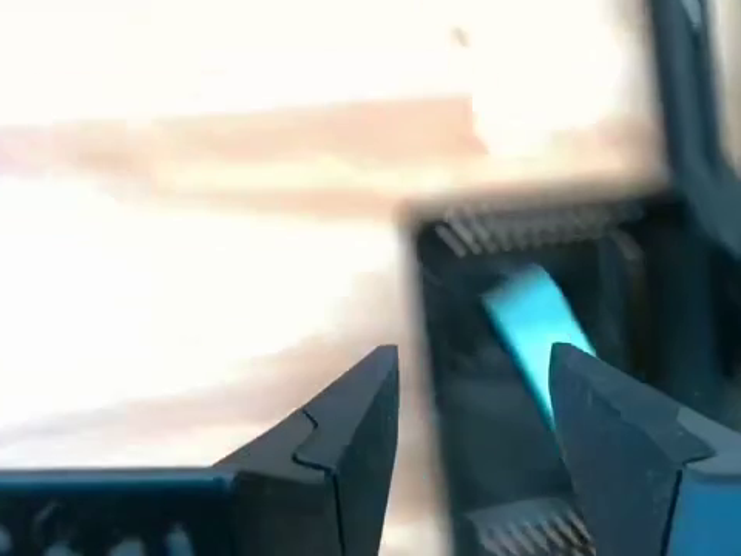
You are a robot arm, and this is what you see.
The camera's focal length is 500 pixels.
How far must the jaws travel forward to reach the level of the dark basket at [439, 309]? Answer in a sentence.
Looking down the gripper's axis, the fingertips are behind the dark basket at [439, 309] by 11.9 centimetres.

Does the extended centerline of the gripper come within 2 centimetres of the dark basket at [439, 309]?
no

